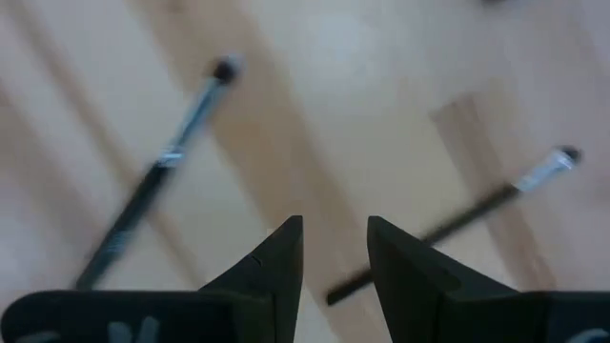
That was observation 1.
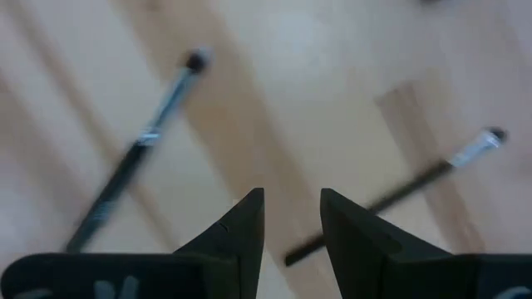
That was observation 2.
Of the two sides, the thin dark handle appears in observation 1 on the right.
